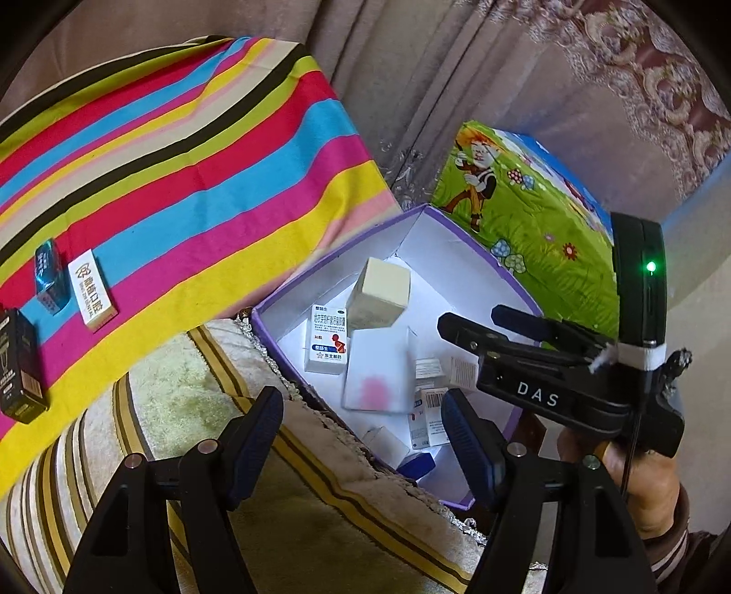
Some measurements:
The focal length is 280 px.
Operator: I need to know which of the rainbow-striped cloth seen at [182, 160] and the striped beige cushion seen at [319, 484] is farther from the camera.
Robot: I think the rainbow-striped cloth.
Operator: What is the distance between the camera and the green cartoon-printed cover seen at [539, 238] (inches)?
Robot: It's about 19.9 inches away.
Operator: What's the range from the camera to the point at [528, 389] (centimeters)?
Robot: Its depth is about 10.9 centimeters.
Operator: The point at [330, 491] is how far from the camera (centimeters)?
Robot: Roughly 10.6 centimeters from the viewpoint.
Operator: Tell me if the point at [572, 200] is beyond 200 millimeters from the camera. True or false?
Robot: True
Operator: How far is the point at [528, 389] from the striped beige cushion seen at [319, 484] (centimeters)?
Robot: It comes to 10.3 centimeters.
